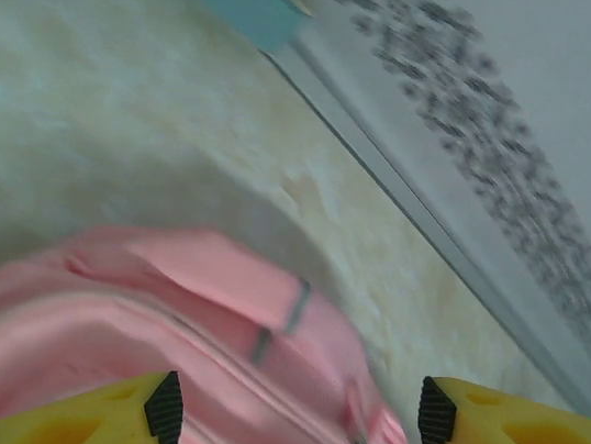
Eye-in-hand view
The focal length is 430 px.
please estimate depth for the surface at column 102, row 273
Answer in centimetres. Answer in a sentence. -> The distance from the camera to the surface at column 102, row 273 is 18 centimeters.
Between the surface at column 0, row 50 and the surface at column 31, row 258, which is further from where the shot was taken? Answer in a sentence. -> Of the surface at column 31, row 258 and the surface at column 0, row 50, the more remote from the camera is the surface at column 0, row 50.
How long would a straight line from the surface at column 102, row 273 to the surface at column 379, row 150 be? Answer in centimetres. Answer in a sentence. -> The surface at column 102, row 273 and the surface at column 379, row 150 are 27 centimeters apart.
Estimate the distance from the camera to the surface at column 237, row 413. Answer in centimetres. Answer in a sentence. -> The z-distance from the camera to the surface at column 237, row 413 is 18 centimeters.
What is the direct line distance between the surface at column 568, row 46 and the surface at column 31, row 258? Answer in centimetres. Answer in a sentence. -> The distance of the surface at column 568, row 46 from the surface at column 31, row 258 is about 29 centimeters.
